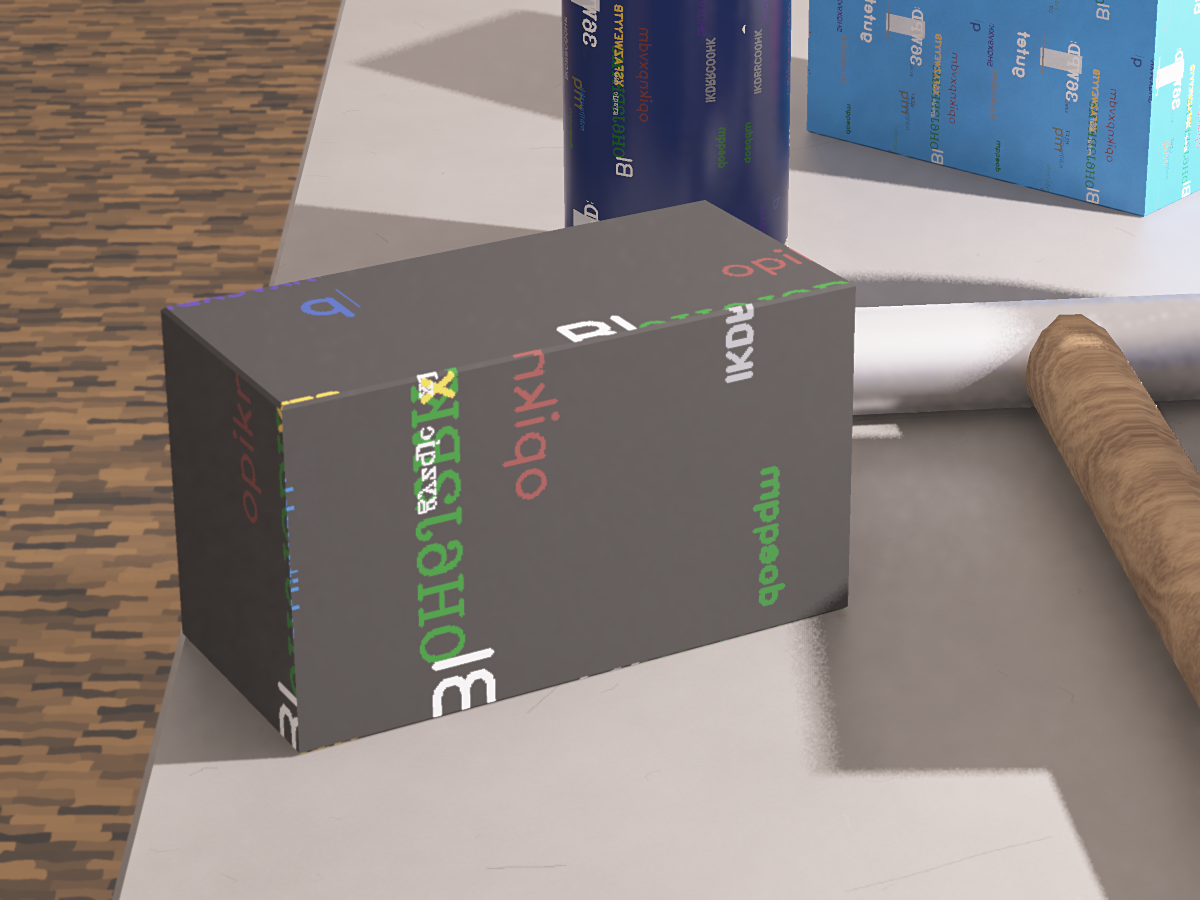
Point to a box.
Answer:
(508, 466)

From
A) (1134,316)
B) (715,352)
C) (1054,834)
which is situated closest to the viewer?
(1054,834)

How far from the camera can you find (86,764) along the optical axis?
6.541 feet

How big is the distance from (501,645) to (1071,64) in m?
0.346

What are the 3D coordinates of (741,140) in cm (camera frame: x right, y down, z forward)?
(3.7, -8.1, 85.2)

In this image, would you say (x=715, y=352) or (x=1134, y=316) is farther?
(x=1134, y=316)

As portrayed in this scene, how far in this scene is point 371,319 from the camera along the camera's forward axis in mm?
667

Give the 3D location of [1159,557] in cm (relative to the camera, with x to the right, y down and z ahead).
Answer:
(11.8, 2.3, 68.9)

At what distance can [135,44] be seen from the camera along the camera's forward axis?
337.2cm

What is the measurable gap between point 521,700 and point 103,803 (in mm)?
1313

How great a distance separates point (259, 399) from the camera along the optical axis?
63.5cm

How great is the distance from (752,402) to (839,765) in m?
0.080

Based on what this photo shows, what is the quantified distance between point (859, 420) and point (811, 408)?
12.1 centimetres

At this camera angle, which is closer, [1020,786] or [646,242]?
[1020,786]

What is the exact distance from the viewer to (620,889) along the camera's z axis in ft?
2.000

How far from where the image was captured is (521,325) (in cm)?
66.3

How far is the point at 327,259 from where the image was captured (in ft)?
3.006

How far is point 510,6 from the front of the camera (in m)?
1.145
